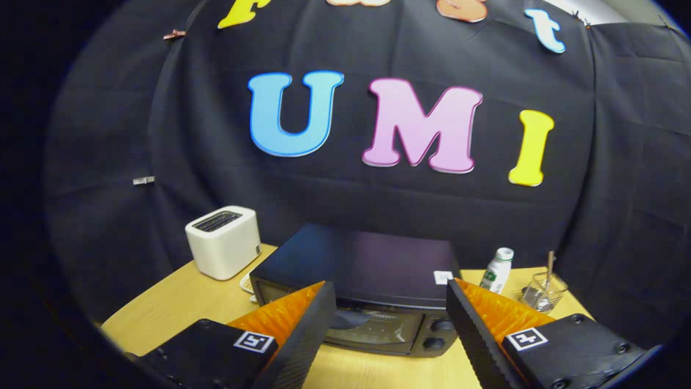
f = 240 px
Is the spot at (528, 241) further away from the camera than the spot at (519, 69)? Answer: Yes.
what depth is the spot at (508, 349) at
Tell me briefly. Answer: 0.054 m or so.
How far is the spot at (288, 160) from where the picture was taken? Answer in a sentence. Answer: I'd estimate 0.695 m.
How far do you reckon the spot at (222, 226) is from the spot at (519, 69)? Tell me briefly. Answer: approx 0.994 m
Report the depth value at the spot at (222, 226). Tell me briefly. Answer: 0.559 m or so.
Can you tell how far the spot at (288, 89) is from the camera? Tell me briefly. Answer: Around 0.637 m.
